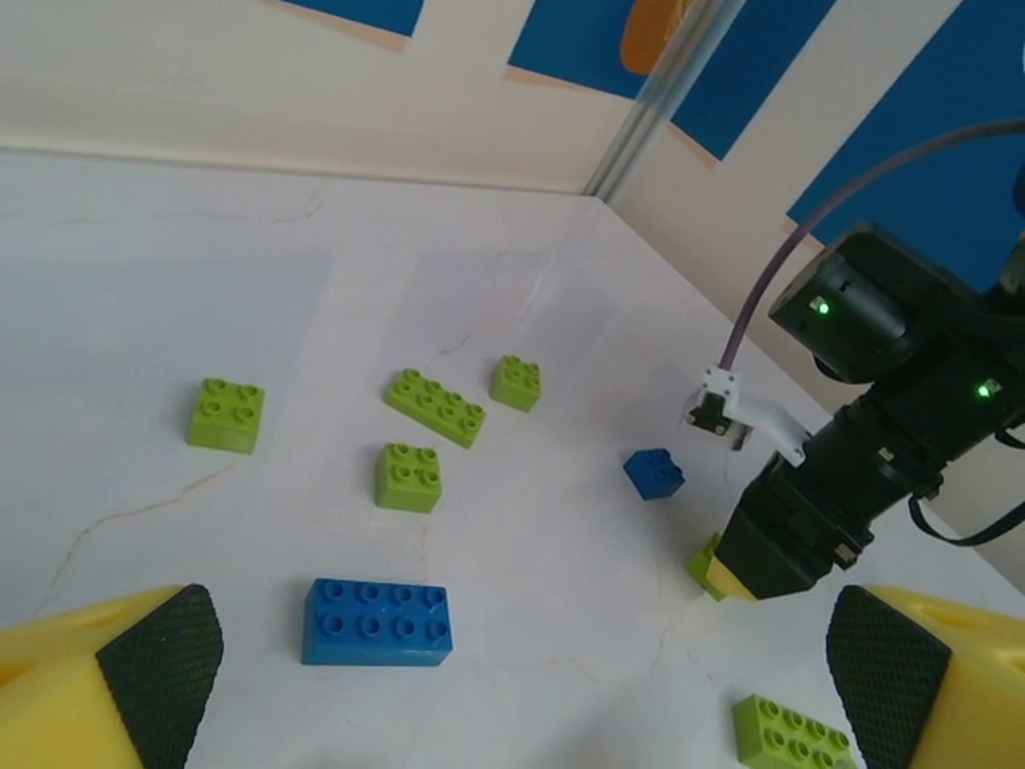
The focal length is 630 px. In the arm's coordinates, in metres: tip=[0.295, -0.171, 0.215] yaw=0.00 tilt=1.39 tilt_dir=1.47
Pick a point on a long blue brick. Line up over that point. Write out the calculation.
Long blue brick: at (377, 620)
Going straight down, the gripper lands: below the image
Offset right in the image ≈ 0.015 m
Offset up in the image ≈ 0.103 m
Image right, in the arm's axes = (cos(yaw), sin(yaw)) = (cos(0.00), sin(0.00)) = (1.000, 0.000)
Image up, in the arm's axes = (-sin(yaw), cos(yaw)) = (0.000, 1.000)
Move = offset right × image right + offset up × image up = 0.015 × (1.000, 0.000) + 0.103 × (0.000, 1.000) = (0.015, 0.103) m
Goal = tip + move = (0.295, -0.171) + (0.015, 0.103) = (0.310, -0.068) m
Distance to move = √(0.015² + 0.103²) = 0.104 m
Already lined up (within 0.02 m)? 0.104 ≥ 0.02, so no
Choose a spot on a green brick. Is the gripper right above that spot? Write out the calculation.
Green brick: at (702, 561)
Going straight down, the gripper lands: below the image
Offset right in the image ≈ 0.228 m
Offset up in the image ≈ 0.209 m
Image right, in the arm's axes = (cos(yaw), sin(yaw)) = (cos(0.00), sin(0.00)) = (1.000, 0.000)
Image up, in the arm's axes = (-sin(yaw), cos(yaw)) = (0.000, 1.000)
Move = offset right × image right + offset up × image up = 0.228 × (1.000, 0.000) + 0.209 × (0.000, 1.000) = (0.228, 0.209) m
Goal = tip + move = (0.295, -0.171) + (0.228, 0.209) = (0.523, 0.038) m
Distance to move = √(0.228² + 0.209²) = 0.309 m
Lined up (within 0.02 m)? 0.309 ≥ 0.02, so no
